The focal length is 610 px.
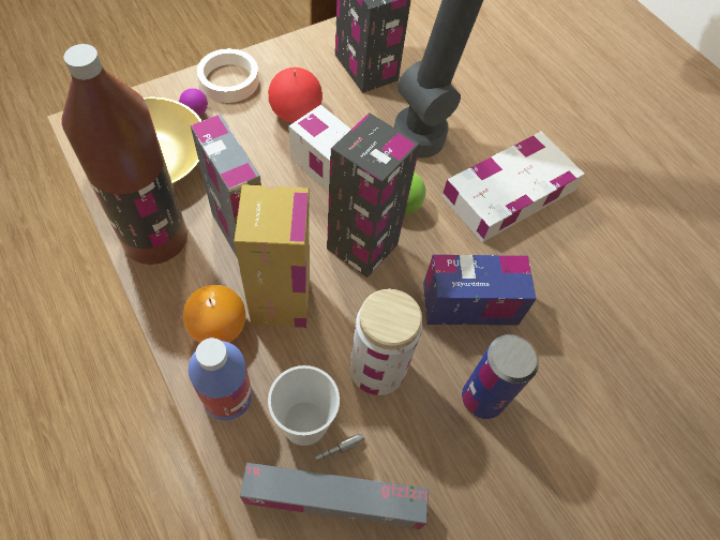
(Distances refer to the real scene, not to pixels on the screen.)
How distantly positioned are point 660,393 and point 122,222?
68.6 cm

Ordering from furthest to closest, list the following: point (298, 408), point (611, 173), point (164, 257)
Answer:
1. point (611, 173)
2. point (164, 257)
3. point (298, 408)

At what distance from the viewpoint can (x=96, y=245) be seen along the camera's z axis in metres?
1.856

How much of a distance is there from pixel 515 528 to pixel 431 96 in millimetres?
542

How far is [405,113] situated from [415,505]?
1.837ft

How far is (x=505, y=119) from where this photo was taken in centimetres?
98.2

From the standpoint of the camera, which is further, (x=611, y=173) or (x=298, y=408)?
(x=611, y=173)

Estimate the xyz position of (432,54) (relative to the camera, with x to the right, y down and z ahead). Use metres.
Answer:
(0.093, -0.278, 0.797)

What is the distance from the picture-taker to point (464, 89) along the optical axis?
101.0cm

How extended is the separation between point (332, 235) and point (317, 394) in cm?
21.2

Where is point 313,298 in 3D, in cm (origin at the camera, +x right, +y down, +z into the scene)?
(-6.1, 3.7, 80.1)

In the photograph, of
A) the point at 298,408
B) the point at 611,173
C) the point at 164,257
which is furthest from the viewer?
the point at 611,173

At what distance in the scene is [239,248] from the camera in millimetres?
615

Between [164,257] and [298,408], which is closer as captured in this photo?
[298,408]

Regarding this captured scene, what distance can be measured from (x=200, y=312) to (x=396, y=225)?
268mm

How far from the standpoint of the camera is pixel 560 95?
1.016 m

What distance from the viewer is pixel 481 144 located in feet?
3.127

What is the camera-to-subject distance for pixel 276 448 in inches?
27.66

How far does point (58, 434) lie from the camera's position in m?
1.569

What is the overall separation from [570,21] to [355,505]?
36.05 inches

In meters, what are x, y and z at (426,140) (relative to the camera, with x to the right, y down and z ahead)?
(0.097, -0.189, 0.903)

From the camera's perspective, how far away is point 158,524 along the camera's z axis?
4.860 feet
